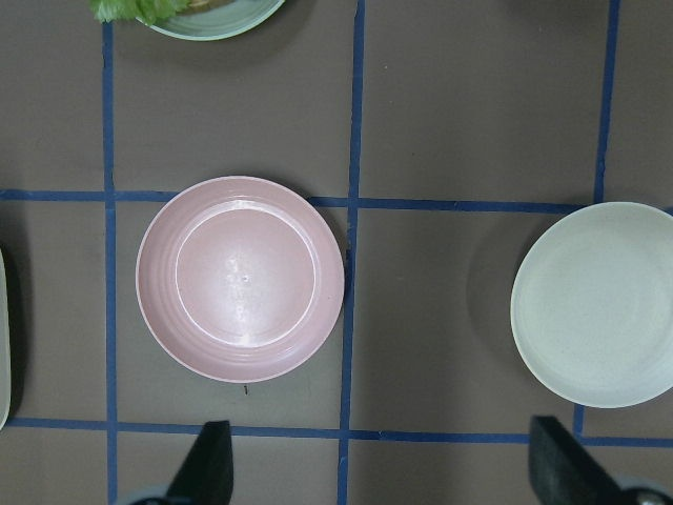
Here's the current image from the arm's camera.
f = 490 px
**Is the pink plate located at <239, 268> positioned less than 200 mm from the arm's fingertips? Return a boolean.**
false

